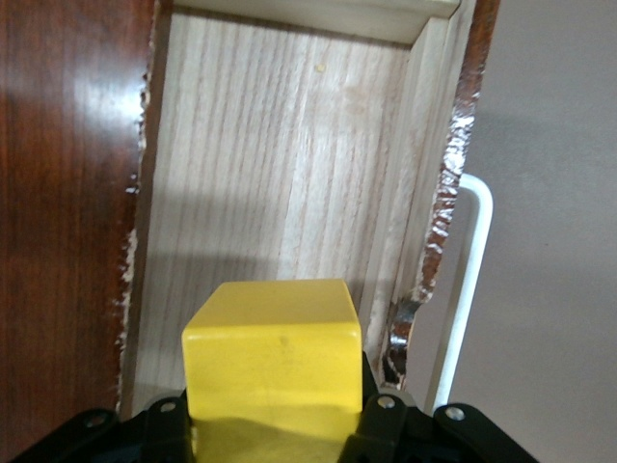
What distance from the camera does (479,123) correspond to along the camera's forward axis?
0.324 m

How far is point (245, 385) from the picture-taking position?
0.367ft

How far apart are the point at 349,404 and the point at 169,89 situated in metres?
0.196

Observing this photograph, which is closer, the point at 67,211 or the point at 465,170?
the point at 67,211

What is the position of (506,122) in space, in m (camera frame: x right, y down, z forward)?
(0.170, -0.097, 0.323)

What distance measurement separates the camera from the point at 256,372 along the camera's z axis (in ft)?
0.366

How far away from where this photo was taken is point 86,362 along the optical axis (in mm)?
151

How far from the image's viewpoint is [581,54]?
12.25 inches

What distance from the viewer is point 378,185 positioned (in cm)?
22.2

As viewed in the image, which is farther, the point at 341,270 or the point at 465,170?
the point at 465,170

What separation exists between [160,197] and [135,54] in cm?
10.4

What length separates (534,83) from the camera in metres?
0.317

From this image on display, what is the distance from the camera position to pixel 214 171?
223mm

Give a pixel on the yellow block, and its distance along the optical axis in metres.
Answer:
(275, 351), 0.111 metres

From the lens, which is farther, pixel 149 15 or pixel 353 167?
pixel 353 167

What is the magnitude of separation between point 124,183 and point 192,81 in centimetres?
10.3

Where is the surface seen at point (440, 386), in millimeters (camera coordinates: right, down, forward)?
(72, 85, 206)

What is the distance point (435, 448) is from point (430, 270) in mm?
73
